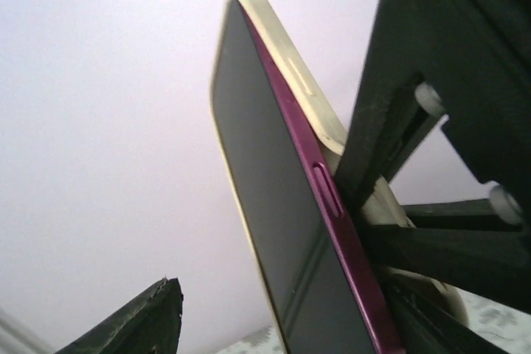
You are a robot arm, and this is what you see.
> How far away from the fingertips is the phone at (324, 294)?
1.4 cm
